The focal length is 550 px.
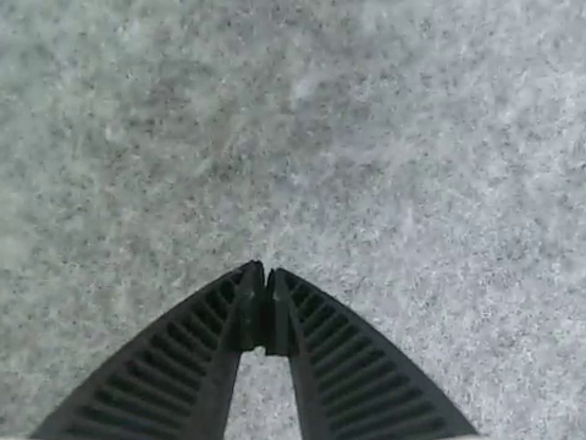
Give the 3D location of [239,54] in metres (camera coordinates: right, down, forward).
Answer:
(-0.015, -0.045, 0.149)

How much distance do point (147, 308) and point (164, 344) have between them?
0.184 feet

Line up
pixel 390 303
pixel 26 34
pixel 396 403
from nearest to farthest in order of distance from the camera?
1. pixel 396 403
2. pixel 26 34
3. pixel 390 303

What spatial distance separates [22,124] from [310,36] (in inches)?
3.16

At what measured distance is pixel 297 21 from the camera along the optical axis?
0.150m

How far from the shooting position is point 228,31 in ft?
0.485

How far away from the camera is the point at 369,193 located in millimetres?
160

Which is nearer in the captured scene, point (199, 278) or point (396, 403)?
point (396, 403)

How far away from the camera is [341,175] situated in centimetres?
15.8

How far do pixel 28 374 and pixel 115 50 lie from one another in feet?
0.298

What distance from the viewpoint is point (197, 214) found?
0.506 ft

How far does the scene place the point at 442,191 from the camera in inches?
6.40

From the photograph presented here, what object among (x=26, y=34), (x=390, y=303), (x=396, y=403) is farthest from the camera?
(x=390, y=303)

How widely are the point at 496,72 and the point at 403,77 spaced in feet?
0.092

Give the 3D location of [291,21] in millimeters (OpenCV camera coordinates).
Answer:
(0, -55, 150)

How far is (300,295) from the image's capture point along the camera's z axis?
0.123 m

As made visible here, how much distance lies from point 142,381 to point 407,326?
0.094m

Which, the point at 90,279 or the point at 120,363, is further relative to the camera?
the point at 90,279

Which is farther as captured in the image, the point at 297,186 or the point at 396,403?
the point at 297,186

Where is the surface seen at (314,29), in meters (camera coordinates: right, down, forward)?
(0.006, -0.053, 0.151)

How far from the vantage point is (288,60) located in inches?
5.95

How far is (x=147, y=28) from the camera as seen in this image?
0.145 meters
